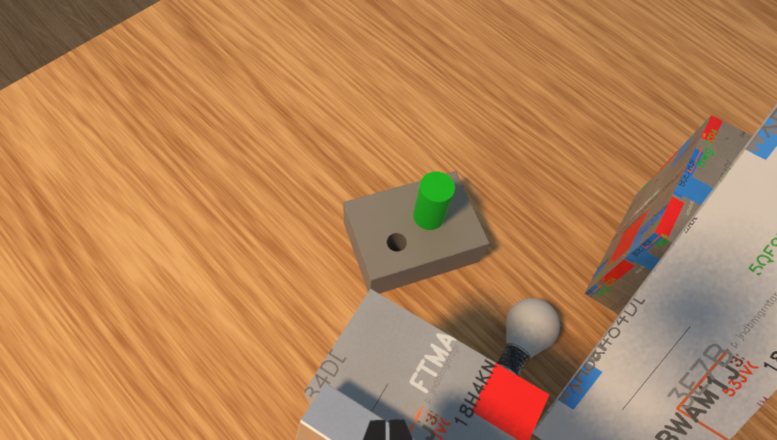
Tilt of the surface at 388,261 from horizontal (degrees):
0 deg
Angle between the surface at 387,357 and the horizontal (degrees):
0 deg
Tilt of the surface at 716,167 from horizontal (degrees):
0 deg
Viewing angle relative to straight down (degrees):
26 deg
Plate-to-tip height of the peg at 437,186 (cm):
4 centimeters
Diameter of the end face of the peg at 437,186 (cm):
2 centimeters
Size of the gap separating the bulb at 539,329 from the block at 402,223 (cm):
4 centimeters
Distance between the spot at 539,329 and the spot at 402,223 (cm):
11 centimeters
